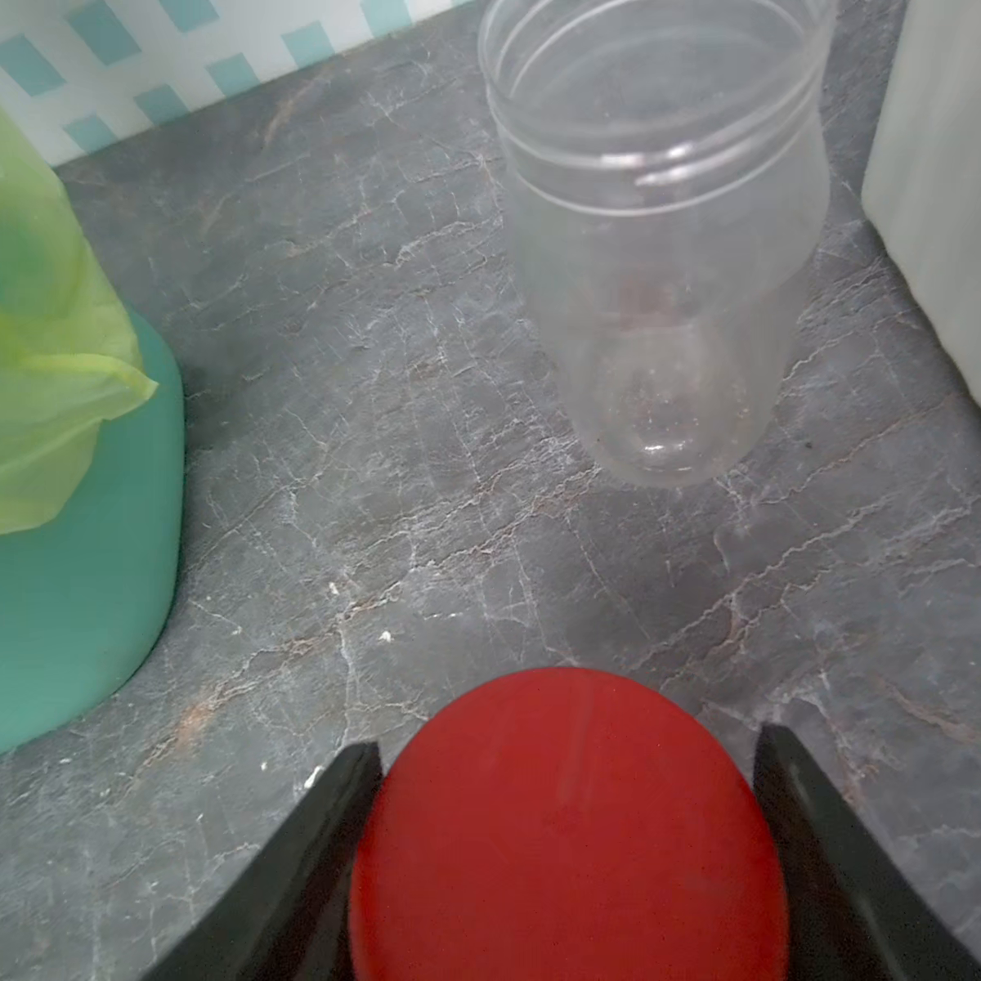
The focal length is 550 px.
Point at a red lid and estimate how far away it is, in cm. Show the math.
Position in the image: (548, 750)
Endpoints: (369, 824), (765, 824)
Apparent size = 765 - 369 = 396 px
True size ~ 5.9 cm
Depth = focal length * true size / apparent size = 550 * 5.9 / 396 = 8.2 cm
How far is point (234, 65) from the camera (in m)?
0.397
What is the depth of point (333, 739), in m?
0.188
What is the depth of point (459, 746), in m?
0.086
